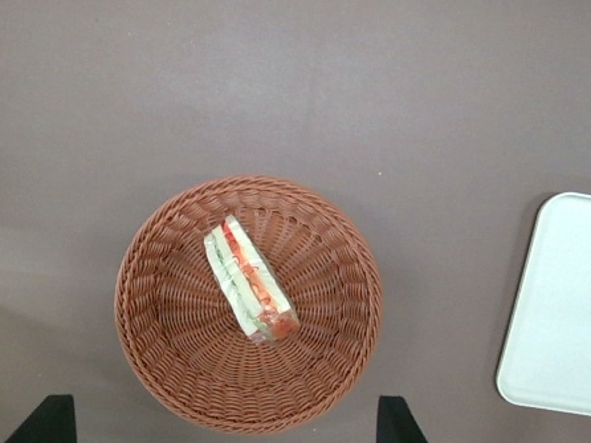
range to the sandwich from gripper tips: 35 centimetres
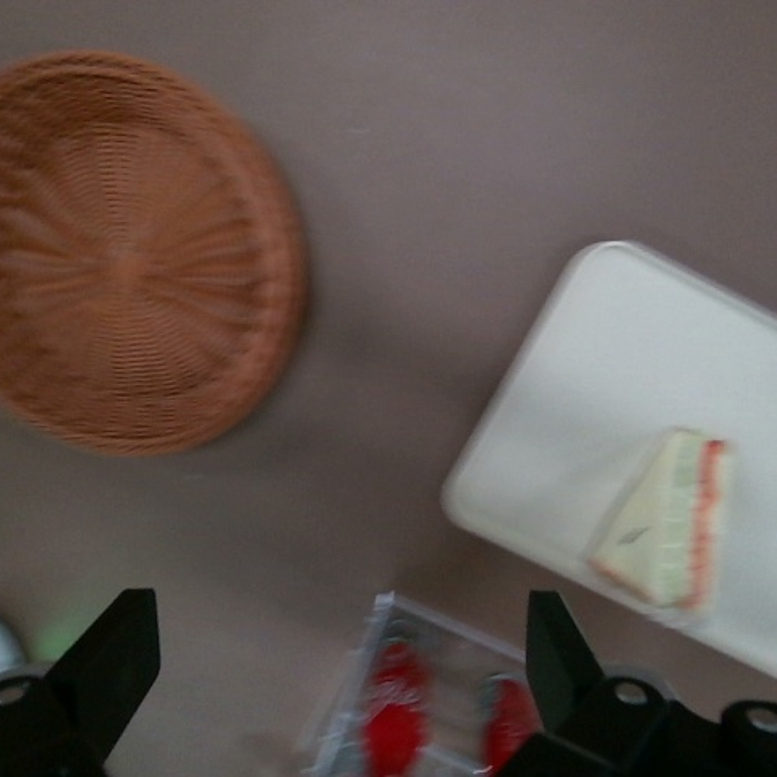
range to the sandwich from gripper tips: 38 centimetres
